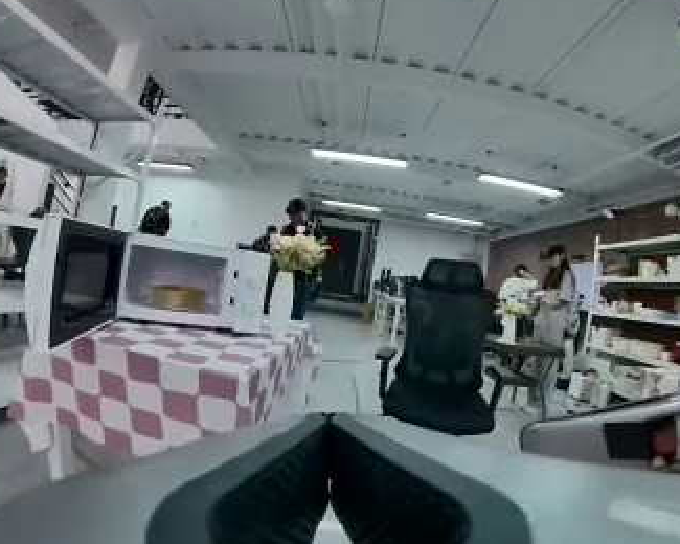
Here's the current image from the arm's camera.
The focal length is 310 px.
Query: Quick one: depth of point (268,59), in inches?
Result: 96.6 inches
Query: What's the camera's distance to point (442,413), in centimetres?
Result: 131.1 centimetres
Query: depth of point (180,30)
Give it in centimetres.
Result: 217.3 centimetres
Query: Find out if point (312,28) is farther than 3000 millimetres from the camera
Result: No
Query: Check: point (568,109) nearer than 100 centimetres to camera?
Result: No
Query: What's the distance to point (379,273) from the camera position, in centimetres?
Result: 491.2 centimetres
